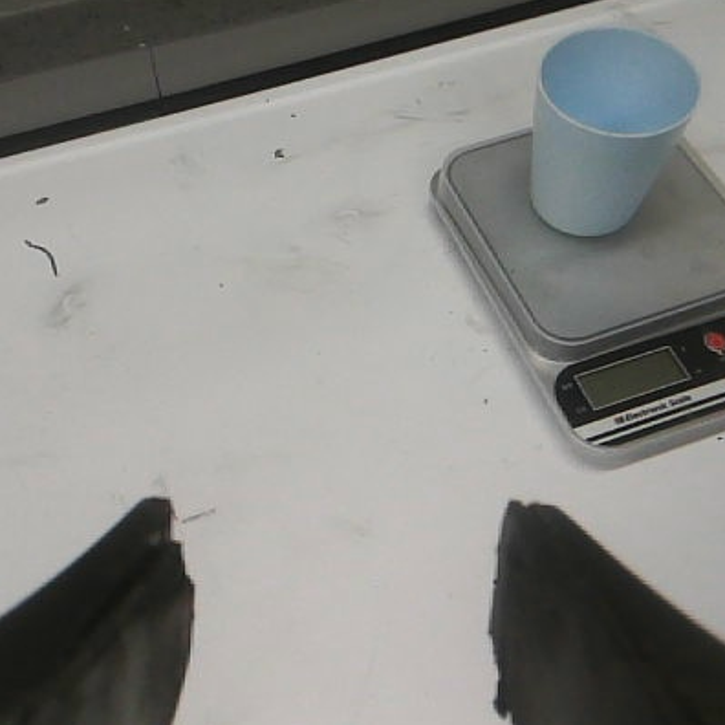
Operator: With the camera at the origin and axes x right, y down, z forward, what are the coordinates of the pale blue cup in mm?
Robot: [135, -137, 459]
